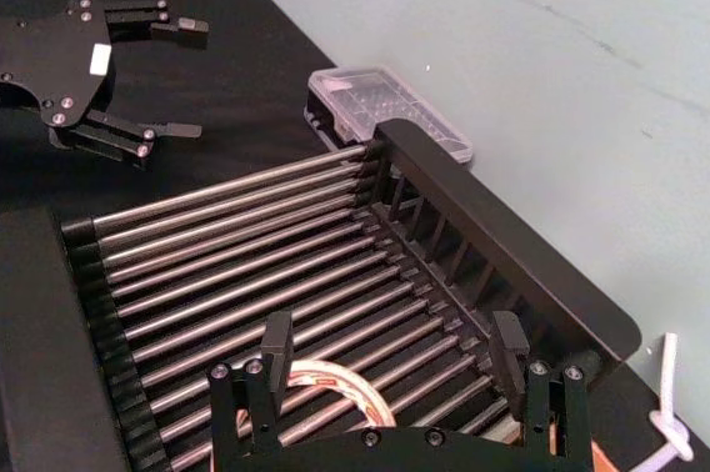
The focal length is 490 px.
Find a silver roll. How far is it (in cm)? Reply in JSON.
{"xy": [115, 221], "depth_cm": 26.4}
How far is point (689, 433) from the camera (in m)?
0.307
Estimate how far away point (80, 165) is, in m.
0.394
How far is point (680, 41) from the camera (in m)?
0.272
